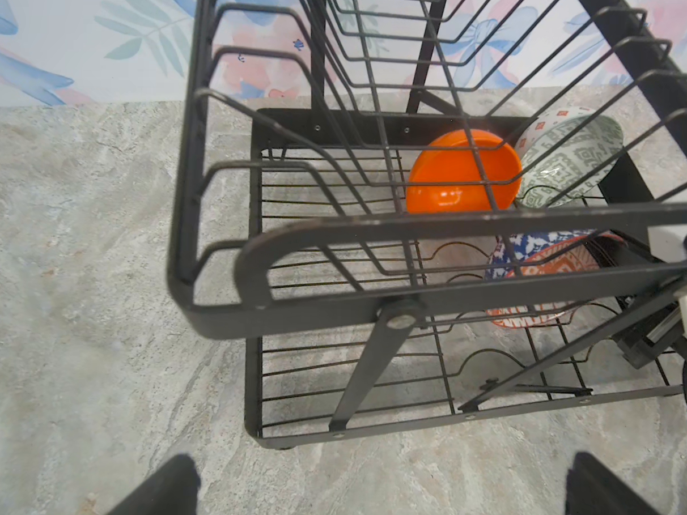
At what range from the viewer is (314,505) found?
0.288 meters

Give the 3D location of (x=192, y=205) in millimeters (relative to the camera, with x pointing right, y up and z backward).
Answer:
(-39, 13, -104)

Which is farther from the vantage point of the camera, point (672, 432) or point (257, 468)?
point (672, 432)

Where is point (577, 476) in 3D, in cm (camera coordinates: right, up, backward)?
(5.5, -4.8, -8.4)

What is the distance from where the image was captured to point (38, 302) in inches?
13.59

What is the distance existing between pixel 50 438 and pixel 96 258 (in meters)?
0.139

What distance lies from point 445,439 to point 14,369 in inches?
13.47

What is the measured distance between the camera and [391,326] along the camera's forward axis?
0.338ft

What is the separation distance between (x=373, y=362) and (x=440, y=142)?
244 mm

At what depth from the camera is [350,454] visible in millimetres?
305

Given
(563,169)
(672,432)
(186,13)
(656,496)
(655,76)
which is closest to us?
(655,76)

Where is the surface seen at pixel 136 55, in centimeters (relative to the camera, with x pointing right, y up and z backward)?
(-21.6, 20.1, -42.8)

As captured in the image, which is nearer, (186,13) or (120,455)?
(120,455)

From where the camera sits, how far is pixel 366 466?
302 mm

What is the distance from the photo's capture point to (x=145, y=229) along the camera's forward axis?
1.262 ft

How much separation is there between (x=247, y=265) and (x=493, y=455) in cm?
31.6

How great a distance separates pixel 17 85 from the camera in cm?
43.4

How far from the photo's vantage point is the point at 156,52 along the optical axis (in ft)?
1.411

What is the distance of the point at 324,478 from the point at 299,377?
0.075 meters

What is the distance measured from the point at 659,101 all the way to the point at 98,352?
1.332ft

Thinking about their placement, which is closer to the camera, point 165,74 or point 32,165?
point 32,165

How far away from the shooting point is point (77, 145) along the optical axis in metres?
0.422

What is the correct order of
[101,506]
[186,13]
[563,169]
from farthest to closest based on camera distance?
[563,169], [186,13], [101,506]
